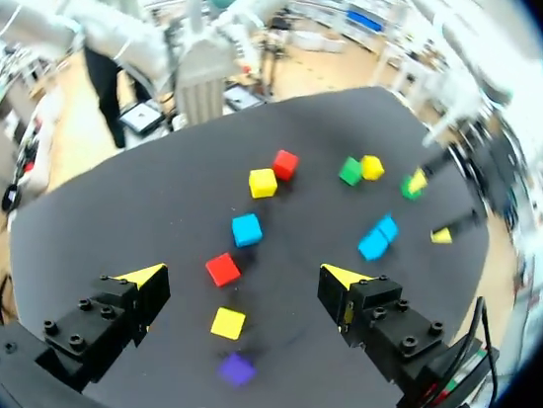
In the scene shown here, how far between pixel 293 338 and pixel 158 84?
2.208 feet

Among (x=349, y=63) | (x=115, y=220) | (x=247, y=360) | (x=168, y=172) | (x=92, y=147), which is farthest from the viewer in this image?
(x=349, y=63)

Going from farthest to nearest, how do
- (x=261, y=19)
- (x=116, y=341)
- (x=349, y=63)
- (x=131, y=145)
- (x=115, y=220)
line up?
(x=349, y=63) → (x=131, y=145) → (x=261, y=19) → (x=115, y=220) → (x=116, y=341)

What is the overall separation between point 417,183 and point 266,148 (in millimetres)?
308

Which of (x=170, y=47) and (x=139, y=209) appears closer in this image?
(x=139, y=209)

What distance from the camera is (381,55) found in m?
2.770

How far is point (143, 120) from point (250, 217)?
972 mm

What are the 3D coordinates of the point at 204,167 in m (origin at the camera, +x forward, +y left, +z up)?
(0.316, 0.105, 0.058)

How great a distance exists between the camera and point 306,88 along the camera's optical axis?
171.6 cm

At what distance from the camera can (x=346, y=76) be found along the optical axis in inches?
79.37

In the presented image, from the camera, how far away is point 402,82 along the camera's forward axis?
79.78 inches

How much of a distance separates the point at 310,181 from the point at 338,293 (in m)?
0.264

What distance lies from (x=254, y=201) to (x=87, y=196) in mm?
292

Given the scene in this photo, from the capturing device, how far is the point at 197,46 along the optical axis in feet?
1.386

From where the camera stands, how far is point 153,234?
25.4 centimetres

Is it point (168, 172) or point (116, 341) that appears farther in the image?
point (168, 172)

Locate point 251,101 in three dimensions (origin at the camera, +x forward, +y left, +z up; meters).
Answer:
(0.928, 0.091, 0.500)

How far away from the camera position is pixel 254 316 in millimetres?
232

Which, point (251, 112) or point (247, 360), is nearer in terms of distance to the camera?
point (247, 360)

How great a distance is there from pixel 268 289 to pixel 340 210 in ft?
0.540

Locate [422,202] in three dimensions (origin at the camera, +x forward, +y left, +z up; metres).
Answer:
(0.367, -0.329, 0.000)

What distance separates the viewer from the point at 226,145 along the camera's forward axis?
0.343 meters

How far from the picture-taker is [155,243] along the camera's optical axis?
0.249 meters
